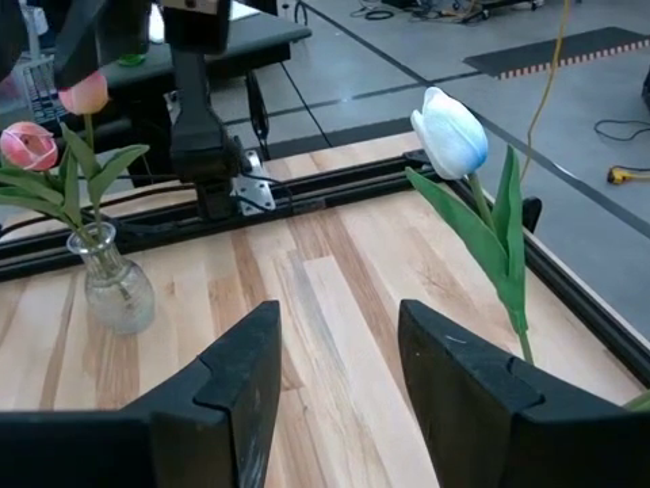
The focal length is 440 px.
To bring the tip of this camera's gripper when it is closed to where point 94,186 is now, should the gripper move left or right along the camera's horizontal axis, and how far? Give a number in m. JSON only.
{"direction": "left", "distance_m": 0.203}

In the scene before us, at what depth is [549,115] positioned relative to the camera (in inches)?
116.67

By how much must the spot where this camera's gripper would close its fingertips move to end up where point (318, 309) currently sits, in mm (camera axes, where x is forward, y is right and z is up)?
(429, -12, -62)

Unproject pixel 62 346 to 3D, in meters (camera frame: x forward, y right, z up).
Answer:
(0.508, -0.319, -0.125)

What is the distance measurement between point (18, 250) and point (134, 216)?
0.18 meters

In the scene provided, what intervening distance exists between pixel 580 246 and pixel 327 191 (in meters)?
1.68

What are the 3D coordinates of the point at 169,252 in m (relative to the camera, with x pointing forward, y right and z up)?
(0.633, -0.230, -0.013)

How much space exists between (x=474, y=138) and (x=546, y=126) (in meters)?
3.02

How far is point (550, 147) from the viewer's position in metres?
2.65

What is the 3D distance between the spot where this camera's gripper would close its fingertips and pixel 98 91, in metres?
0.28

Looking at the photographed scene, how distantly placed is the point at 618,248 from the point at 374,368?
6.268ft

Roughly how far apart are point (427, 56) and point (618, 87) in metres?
1.52

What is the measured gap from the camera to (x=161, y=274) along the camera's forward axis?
60.0cm

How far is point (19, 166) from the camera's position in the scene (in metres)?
0.28

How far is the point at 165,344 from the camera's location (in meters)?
0.51

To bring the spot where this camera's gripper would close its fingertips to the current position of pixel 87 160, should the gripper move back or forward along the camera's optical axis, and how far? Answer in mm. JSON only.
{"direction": "forward", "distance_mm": 239}

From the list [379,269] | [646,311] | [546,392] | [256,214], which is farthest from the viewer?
[646,311]

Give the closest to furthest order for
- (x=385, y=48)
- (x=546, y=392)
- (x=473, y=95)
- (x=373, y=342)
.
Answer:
(x=546, y=392)
(x=373, y=342)
(x=473, y=95)
(x=385, y=48)

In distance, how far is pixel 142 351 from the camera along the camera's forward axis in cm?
49.9

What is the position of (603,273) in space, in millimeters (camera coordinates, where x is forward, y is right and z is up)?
(1839, 1131, -119)

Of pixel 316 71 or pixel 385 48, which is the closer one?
pixel 316 71

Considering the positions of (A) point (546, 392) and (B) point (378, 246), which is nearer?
(A) point (546, 392)

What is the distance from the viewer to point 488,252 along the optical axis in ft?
0.82

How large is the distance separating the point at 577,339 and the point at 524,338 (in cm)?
27.5

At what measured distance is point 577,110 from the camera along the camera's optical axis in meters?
3.01

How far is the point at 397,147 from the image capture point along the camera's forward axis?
816 mm

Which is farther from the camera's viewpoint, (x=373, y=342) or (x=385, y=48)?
(x=385, y=48)
